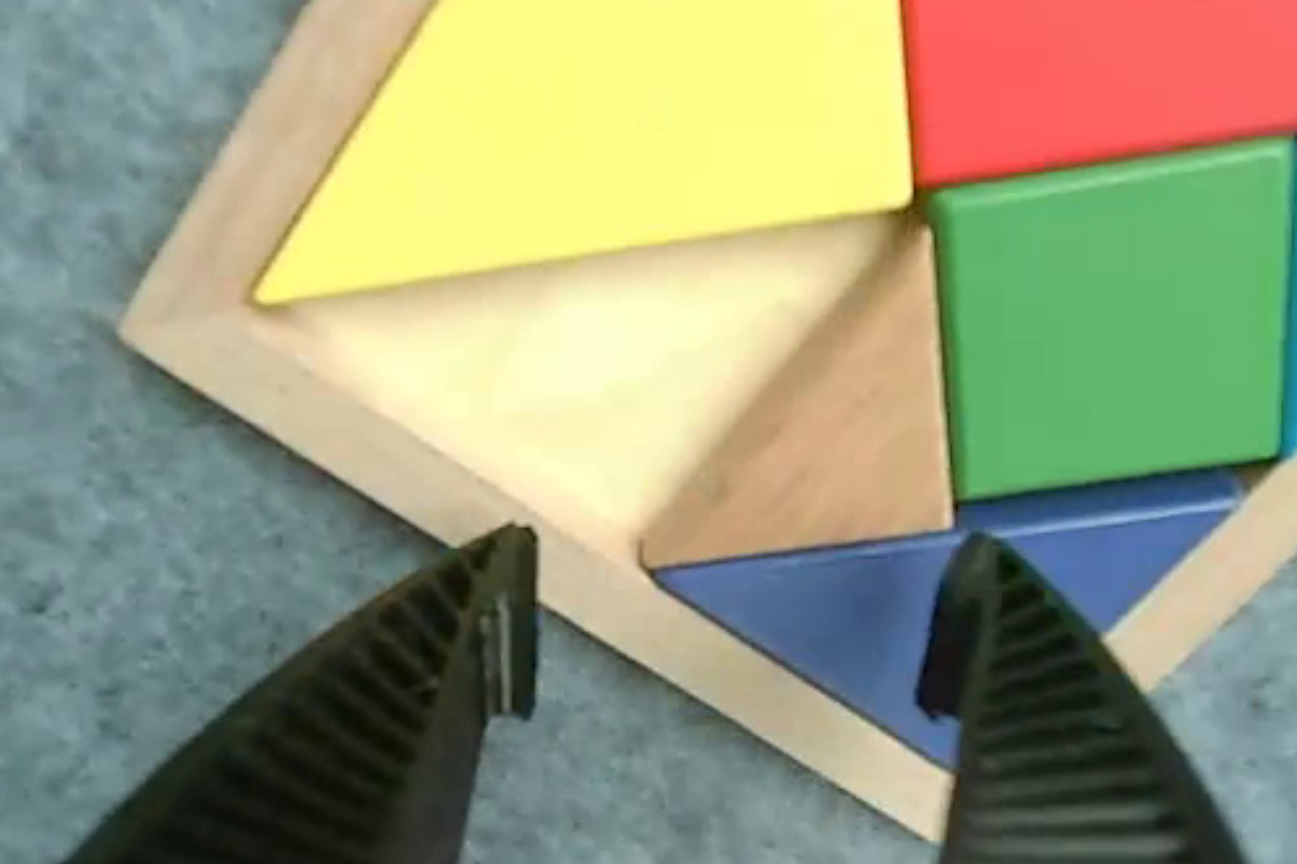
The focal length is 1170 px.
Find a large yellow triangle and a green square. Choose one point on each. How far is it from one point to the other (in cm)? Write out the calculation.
Large yellow triangle: at (656, 58), depth: about 11.1 cm
Green square: at (1110, 293), depth: about 11.8 cm
Difference across the image: about 5.1 cm
Depth difference = 11.8 - 11.1 = 0.7 cm
Total distance = sqrt(difference across the image^2 + depth difference^2) = sqrt(5.1^2 + 0.7^2) = 5.1 cm
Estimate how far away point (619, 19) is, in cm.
10.9
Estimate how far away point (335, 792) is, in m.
0.09
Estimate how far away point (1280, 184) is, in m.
0.11
